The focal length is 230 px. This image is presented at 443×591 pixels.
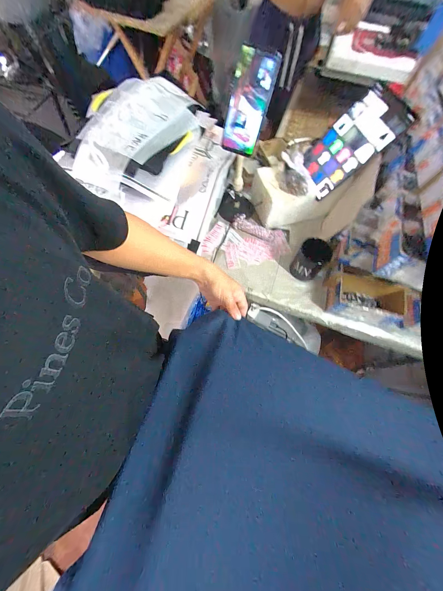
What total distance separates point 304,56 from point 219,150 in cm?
134.6

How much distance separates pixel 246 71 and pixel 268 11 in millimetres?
1179

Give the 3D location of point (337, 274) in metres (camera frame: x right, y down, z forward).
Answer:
(0.310, -0.057, 0.606)

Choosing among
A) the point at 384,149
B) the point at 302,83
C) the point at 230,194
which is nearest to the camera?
the point at 384,149

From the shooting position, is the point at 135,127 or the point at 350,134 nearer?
the point at 135,127

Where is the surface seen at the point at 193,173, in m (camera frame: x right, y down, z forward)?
(-0.066, -0.286, 0.534)

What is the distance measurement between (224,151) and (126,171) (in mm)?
231

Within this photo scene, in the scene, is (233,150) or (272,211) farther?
(272,211)

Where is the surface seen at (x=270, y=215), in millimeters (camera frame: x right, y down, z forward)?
(145, -235, 670)

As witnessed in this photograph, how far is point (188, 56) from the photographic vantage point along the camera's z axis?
6.712 feet

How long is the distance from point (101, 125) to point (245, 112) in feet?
0.99

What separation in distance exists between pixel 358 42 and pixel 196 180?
4.151 ft

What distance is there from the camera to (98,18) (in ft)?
5.78

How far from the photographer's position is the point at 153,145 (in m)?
0.46

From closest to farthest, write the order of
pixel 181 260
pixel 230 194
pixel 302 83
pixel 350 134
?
pixel 181 260 < pixel 350 134 < pixel 230 194 < pixel 302 83

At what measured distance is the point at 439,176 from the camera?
1.351ft

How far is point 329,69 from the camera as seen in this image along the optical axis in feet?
3.20

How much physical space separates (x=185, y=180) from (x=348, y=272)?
1.530ft

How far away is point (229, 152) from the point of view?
532mm

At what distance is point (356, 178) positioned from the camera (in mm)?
594

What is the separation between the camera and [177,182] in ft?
1.66

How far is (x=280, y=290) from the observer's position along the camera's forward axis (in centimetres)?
63.8

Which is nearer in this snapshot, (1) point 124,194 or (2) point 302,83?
(1) point 124,194
